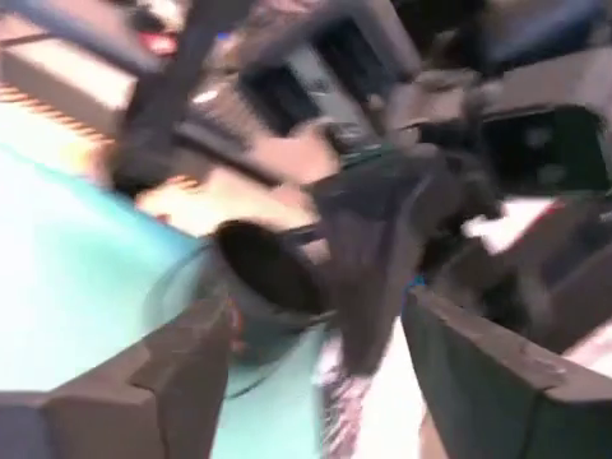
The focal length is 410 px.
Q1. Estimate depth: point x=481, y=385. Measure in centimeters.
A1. It's roughly 7.3 cm from the lens.

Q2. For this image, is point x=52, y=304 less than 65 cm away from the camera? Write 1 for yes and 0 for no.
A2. 1

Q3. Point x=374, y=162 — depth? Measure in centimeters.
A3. Approximately 16.6 cm.

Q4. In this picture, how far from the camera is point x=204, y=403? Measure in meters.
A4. Roughly 0.079 m from the viewpoint.

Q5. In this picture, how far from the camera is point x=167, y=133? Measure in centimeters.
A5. I'd estimate 54.4 cm.

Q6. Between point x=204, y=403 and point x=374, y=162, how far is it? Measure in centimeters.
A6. Close to 11.6 cm.

